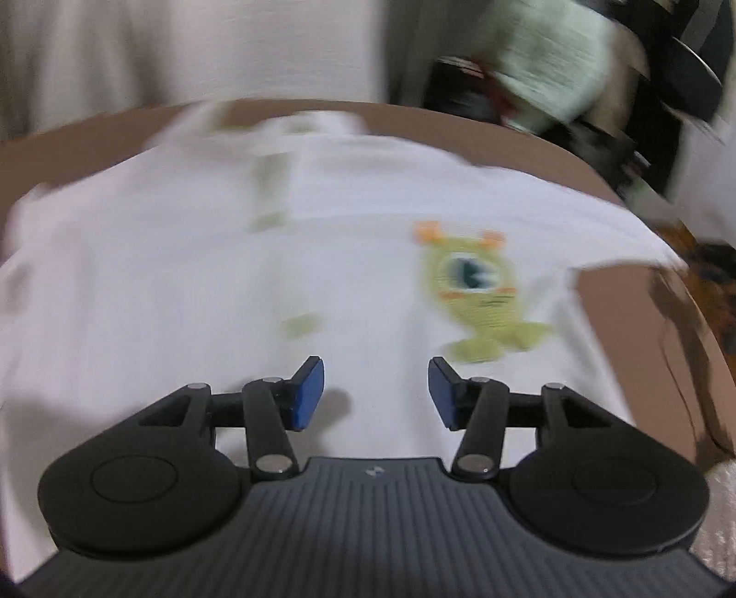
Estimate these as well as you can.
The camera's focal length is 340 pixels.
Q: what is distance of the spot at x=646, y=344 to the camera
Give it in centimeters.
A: 32.1 centimeters
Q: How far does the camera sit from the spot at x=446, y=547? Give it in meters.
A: 0.043 meters
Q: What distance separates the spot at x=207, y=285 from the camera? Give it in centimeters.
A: 23.3 centimeters
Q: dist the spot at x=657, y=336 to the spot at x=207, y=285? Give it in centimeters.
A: 50.3 centimeters
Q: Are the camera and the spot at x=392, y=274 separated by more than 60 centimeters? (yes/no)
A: no
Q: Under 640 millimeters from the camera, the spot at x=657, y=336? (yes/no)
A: yes
